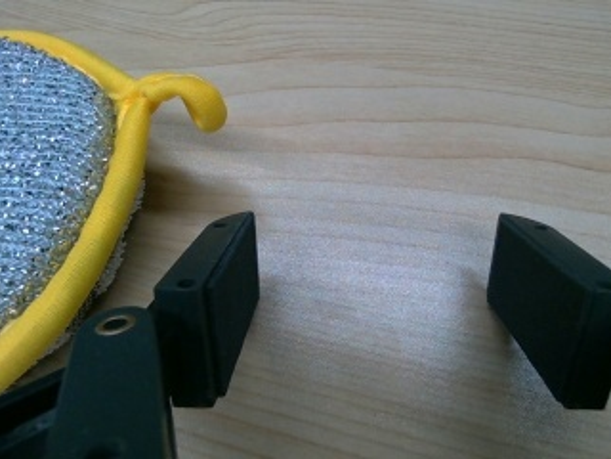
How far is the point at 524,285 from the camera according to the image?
0.255 feet

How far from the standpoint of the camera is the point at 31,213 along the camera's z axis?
3.50 inches

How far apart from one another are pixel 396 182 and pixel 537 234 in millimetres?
52

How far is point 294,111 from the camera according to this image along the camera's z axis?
0.464ft

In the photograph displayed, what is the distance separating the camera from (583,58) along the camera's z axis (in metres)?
0.144

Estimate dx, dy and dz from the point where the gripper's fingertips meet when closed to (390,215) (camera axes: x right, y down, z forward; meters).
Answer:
(0.007, -0.011, 0.010)

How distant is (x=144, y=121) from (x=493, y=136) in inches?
4.09

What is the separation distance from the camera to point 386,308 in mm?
108

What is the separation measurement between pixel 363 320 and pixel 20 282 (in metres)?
0.075

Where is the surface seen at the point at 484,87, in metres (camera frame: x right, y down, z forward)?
(0.063, -0.050, 0.141)

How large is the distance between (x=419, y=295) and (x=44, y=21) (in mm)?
177

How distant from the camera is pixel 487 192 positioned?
0.399 feet

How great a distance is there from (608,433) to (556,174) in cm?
7.2

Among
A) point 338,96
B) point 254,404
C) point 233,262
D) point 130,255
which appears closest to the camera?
point 233,262

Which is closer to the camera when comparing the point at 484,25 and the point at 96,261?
the point at 96,261

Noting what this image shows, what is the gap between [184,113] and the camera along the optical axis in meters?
0.144

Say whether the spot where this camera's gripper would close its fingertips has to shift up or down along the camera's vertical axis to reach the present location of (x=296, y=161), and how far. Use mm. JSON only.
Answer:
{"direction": "up", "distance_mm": 28}

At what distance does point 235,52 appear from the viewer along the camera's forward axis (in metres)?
0.157

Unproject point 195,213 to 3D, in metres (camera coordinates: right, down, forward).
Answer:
(-0.032, -0.005, 0.126)

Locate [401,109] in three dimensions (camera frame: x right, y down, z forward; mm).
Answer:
(33, -40, 138)

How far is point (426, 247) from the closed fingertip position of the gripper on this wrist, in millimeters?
16

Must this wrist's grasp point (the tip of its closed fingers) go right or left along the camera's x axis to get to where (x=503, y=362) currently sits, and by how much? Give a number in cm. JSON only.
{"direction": "right", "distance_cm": 3.1}

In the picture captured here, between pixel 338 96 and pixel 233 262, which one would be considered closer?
pixel 233 262

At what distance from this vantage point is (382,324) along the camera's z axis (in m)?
0.107

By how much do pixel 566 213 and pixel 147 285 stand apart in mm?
121

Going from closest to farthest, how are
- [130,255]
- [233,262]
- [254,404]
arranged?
[233,262] < [254,404] < [130,255]

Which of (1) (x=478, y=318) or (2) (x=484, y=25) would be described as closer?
(1) (x=478, y=318)
